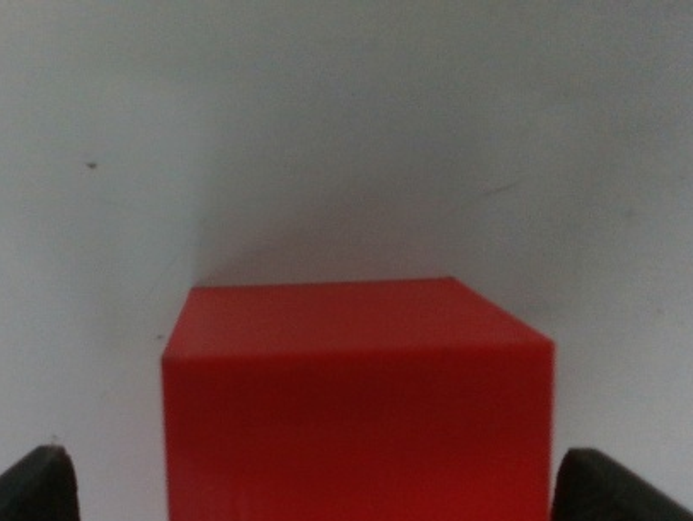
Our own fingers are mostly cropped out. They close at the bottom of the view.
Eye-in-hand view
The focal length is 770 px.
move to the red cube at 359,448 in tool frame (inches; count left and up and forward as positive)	-0.2, +0.7, -0.5
